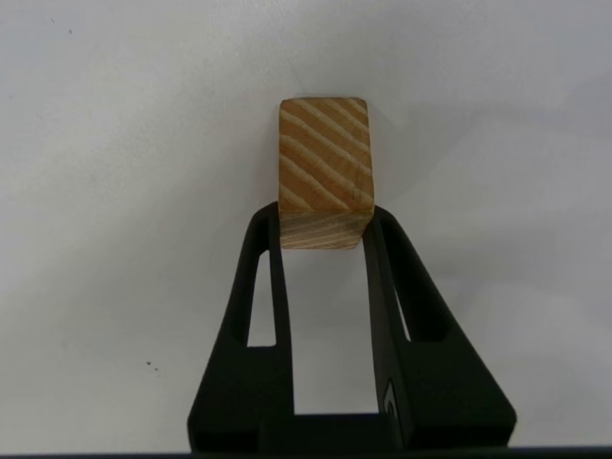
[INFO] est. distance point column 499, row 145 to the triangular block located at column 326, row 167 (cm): 5.3
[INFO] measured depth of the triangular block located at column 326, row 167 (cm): 10.7
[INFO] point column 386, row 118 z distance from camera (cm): 12.1
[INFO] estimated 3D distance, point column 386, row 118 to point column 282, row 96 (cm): 3.1
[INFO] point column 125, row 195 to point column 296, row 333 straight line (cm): 8.1
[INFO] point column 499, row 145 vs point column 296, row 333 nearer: point column 499, row 145
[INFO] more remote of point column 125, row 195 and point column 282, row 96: point column 125, row 195
